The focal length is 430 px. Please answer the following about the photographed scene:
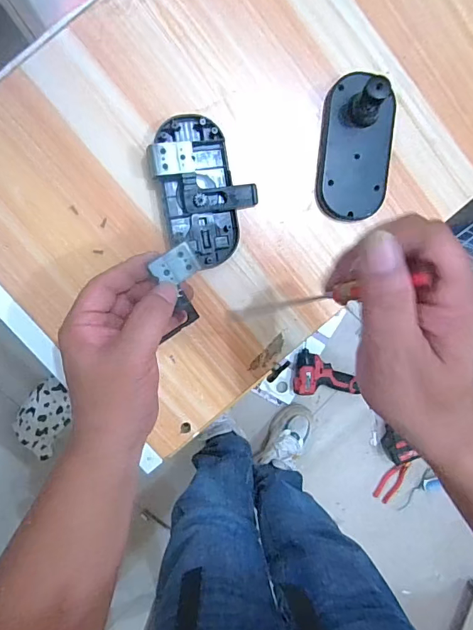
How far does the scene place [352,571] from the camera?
2.234ft

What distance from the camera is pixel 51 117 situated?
0.364 m

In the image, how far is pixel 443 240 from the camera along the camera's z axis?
0.220m

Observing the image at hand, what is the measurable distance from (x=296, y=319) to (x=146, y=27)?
0.946ft

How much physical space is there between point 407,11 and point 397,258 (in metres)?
0.310

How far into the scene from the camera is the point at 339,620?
1.881 feet

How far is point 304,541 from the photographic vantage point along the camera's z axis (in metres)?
0.766

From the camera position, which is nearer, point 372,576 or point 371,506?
point 372,576

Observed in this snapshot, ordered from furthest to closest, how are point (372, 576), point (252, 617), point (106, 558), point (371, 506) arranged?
point (371, 506) > point (372, 576) > point (252, 617) > point (106, 558)

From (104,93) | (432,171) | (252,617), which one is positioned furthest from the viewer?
(252,617)

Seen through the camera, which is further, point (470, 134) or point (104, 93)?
point (470, 134)

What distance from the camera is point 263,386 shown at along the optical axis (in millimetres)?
1179

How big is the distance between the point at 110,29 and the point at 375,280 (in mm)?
321

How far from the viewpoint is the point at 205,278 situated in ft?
1.283

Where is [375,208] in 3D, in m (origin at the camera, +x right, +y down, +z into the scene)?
(0.128, -0.099, 0.400)

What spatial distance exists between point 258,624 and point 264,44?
649mm

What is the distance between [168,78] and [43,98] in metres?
0.108

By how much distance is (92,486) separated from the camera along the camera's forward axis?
0.280 meters

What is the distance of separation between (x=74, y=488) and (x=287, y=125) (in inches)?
13.54

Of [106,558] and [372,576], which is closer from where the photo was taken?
[106,558]

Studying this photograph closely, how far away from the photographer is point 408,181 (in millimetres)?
405

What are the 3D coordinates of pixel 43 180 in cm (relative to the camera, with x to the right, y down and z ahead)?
(-16.9, -11.7, 36.9)

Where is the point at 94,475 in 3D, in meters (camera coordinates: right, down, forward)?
(-0.094, 0.107, 0.281)
